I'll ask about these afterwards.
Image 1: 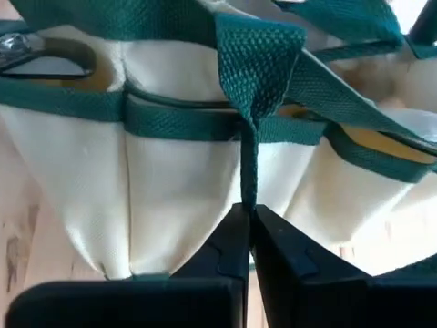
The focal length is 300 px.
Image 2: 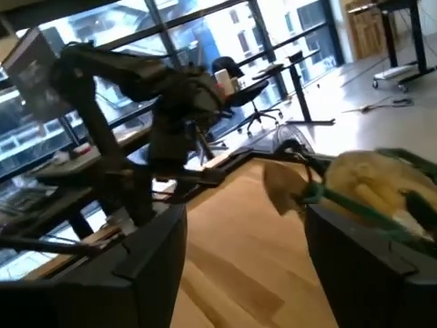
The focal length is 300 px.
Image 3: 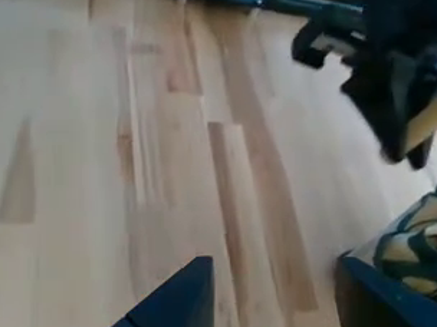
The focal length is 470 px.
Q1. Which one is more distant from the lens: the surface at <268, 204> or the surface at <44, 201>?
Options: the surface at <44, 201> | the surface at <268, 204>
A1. the surface at <268, 204>

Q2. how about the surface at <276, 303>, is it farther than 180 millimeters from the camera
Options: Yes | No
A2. Yes

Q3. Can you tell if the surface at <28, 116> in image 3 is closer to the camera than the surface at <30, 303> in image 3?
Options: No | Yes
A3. No

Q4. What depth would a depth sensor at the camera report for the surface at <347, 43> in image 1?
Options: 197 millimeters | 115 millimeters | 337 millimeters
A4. 115 millimeters

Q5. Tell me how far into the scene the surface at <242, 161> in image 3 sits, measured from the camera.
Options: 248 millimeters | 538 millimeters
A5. 538 millimeters

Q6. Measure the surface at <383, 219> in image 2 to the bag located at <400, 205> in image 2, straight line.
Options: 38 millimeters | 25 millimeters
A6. 38 millimeters

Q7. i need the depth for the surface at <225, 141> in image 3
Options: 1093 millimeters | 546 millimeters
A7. 546 millimeters

